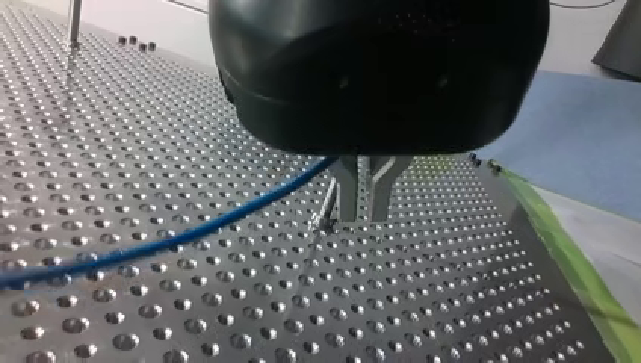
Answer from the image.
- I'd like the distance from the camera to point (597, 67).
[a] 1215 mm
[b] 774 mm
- a
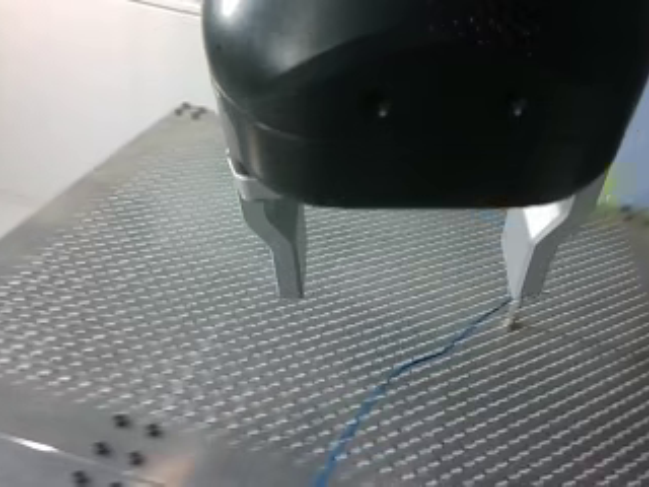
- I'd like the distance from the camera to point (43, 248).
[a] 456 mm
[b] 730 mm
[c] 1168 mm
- b
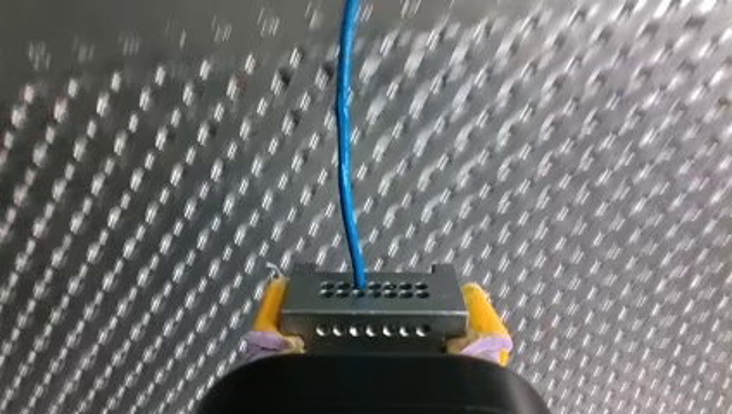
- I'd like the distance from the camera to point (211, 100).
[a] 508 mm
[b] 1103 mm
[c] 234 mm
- c
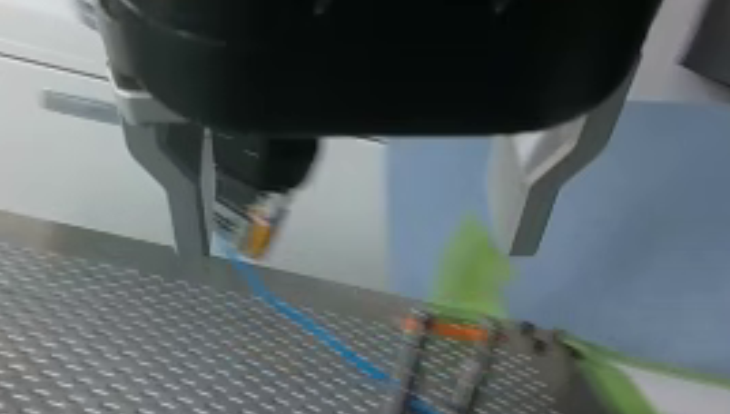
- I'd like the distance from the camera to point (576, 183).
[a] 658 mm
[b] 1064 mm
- b
